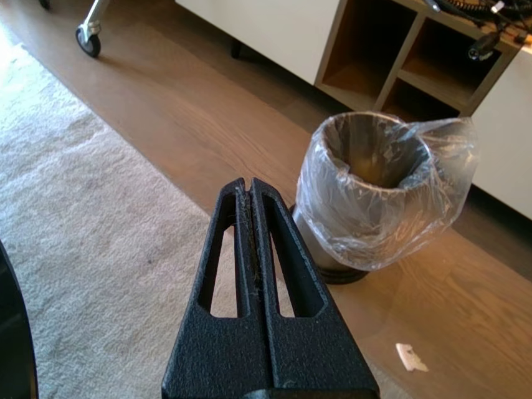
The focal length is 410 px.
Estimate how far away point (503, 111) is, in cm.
79.9
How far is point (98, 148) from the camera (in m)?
1.090
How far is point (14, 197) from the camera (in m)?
0.979
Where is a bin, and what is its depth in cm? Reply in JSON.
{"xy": [383, 189], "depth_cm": 64.4}
